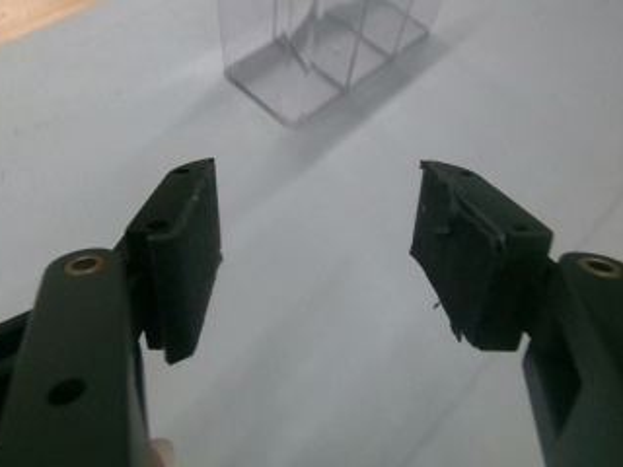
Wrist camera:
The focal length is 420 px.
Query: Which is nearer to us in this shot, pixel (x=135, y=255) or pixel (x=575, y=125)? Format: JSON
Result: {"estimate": "pixel (x=135, y=255)"}
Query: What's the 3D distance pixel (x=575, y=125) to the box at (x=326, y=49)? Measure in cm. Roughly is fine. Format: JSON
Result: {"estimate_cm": 15}
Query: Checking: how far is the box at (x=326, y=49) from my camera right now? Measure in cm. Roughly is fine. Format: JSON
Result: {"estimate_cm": 20}
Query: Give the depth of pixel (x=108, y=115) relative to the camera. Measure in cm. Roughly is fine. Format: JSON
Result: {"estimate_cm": 22}
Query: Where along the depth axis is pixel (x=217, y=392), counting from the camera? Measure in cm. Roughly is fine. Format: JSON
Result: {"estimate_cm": 16}
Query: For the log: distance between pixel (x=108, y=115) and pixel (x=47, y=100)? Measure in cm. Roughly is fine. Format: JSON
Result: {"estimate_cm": 4}
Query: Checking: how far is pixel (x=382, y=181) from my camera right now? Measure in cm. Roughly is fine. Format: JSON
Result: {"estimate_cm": 21}
